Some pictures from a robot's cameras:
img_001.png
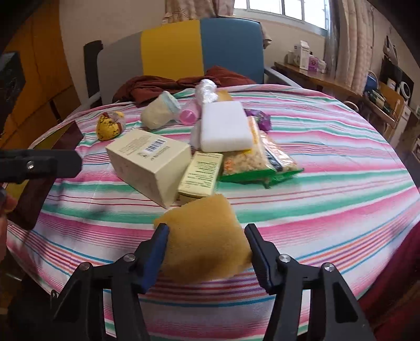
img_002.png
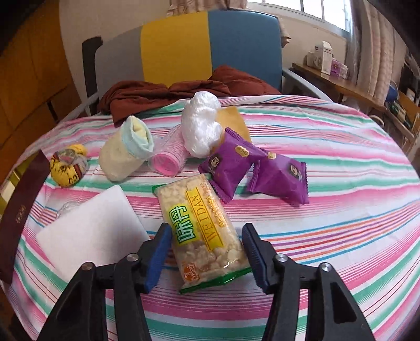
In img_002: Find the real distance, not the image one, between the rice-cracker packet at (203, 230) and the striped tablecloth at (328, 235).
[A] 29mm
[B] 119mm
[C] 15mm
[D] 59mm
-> B
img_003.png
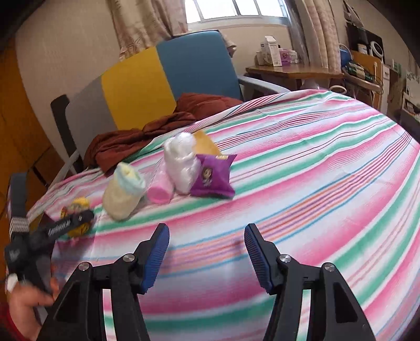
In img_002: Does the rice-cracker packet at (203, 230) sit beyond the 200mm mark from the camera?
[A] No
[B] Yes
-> A
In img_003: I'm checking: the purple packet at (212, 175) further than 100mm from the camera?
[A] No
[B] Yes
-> B
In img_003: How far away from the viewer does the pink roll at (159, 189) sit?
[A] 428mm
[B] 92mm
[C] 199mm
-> C
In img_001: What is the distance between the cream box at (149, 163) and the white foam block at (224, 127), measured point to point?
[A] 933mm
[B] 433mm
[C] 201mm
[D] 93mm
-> D
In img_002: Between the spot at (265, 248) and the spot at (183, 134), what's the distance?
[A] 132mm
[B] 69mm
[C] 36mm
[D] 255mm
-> A
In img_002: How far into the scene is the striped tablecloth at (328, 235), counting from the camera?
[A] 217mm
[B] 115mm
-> B
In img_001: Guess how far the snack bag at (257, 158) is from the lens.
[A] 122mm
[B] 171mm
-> B
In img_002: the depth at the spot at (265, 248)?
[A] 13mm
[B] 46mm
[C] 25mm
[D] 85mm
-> D
